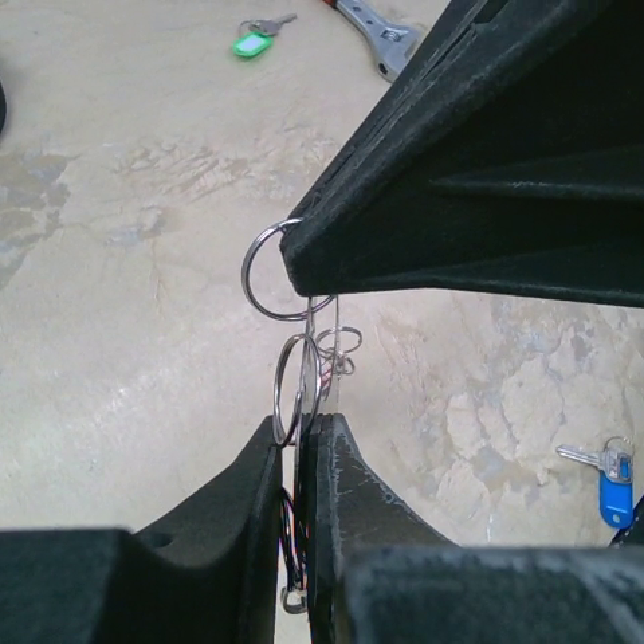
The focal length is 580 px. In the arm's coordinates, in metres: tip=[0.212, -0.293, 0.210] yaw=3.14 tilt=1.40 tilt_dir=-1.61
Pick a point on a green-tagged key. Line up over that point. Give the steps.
Green-tagged key: at (254, 40)
Where the gripper would land: (245, 556)
Gap right in the image ≈ -0.029 m
Gap up in the image ≈ 0.416 m
Image right, in the arm's axes = (cos(yaw), sin(yaw)) = (cos(3.14), sin(3.14)) = (-1.000, 0.002)
Image up, in the arm's axes = (-sin(yaw), cos(yaw)) = (-0.002, -1.000)
Move = gap right × image right + gap up × image up = -0.029 × (-1.000, 0.002) + 0.416 × (-0.002, -1.000) = (0.028, -0.416) m
New position = tip + move = (0.212, -0.293) + (0.028, -0.416) = (0.240, -0.709) m
Distance to move = √(0.028² + (-0.416)²) = 0.417 m
Lined up before moving (within 0.02 m)? 0.417 ≥ 0.02, so no
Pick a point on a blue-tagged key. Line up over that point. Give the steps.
Blue-tagged key: at (608, 480)
Where the gripper would land: (245, 556)
Gap right in the image ≈ 0.233 m
Gap up in the image ≈ 0.054 m
Image right, in the arm's axes = (cos(yaw), sin(yaw)) = (cos(3.14), sin(3.14)) = (-1.000, 0.002)
Image up, in the arm's axes = (-sin(yaw), cos(yaw)) = (-0.002, -1.000)
Move = gap right × image right + gap up × image up = 0.233 × (-1.000, 0.002) + 0.054 × (-0.002, -1.000) = (-0.233, -0.054) m
New position = tip + move = (0.212, -0.293) + (-0.233, -0.054) = (-0.021, -0.347) m
Distance to move = √((-0.233)² + (-0.054)²) = 0.239 m
Lined up before moving (within 0.02 m)? 0.239 ≥ 0.02, so no
